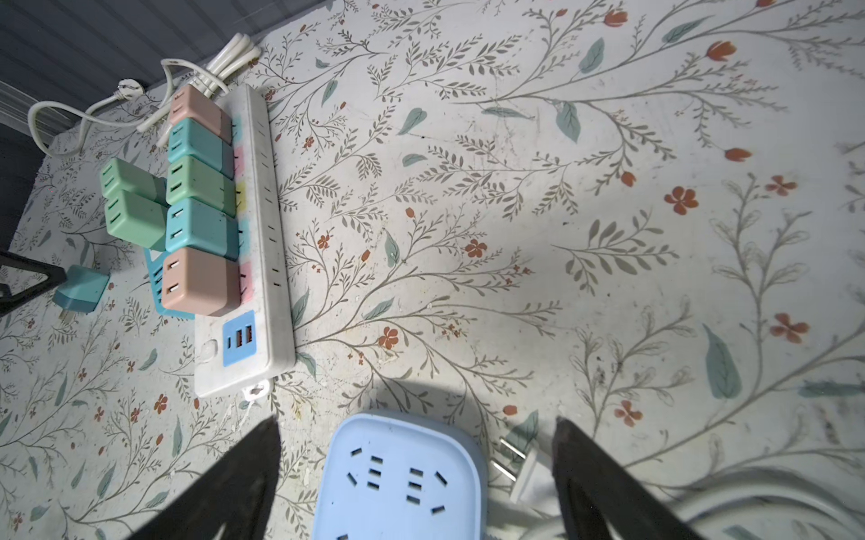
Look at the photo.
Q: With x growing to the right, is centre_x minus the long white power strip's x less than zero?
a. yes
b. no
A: b
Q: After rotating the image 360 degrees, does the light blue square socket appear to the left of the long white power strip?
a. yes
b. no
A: b
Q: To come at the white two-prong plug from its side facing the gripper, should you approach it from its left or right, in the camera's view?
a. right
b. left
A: b
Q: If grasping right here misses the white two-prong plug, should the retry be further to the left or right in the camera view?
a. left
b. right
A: b
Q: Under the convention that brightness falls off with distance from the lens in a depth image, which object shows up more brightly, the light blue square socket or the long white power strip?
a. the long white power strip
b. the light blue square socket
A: b
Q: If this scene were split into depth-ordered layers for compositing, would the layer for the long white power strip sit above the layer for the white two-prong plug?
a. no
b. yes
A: a
